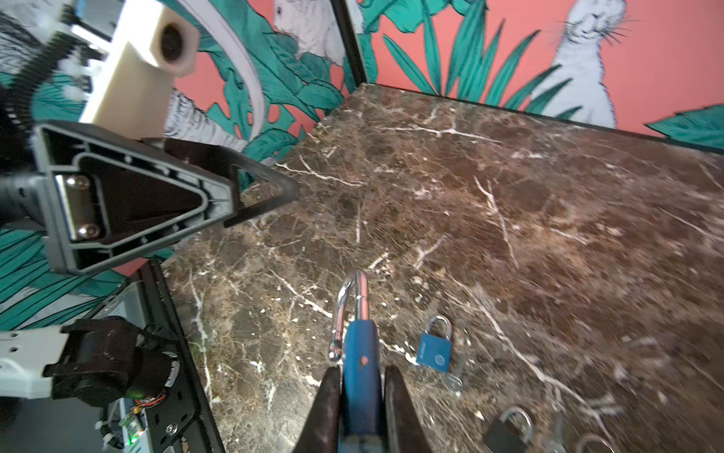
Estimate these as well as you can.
Longest side of the blue padlock — how long? About 2.5 in.
Compute the depth of the blue padlock in camera coordinates. About 12.1 in.
